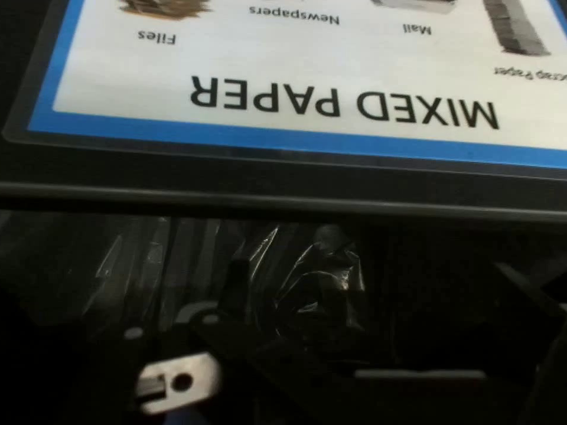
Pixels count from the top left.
Query: Could you tell me how far apart the rubbish bin at x=238, y=199 and the spot at x=111, y=174 really are?
Result: around 49 millimetres
Query: Which sits closer to the camera, the rubbish bin at x=238, y=199 or the MIXED PAPER sign at x=343, y=100, in this frame?
Result: the rubbish bin
Query: how far is it the MIXED PAPER sign at x=343, y=100 to the spot at x=486, y=87
Result: around 79 millimetres
Query: At what distance from the camera does the spot at x=486, y=87 appear?
Result: around 221 millimetres
Query: What is the depth value of the spot at x=77, y=234?
Result: around 333 millimetres
Query: Which has the lower depth value, the spot at x=31, y=41 or the spot at x=22, y=183?
Result: the spot at x=22, y=183
Query: Where along the depth axis is the spot at x=111, y=174, counting from the camera?
Result: around 165 millimetres
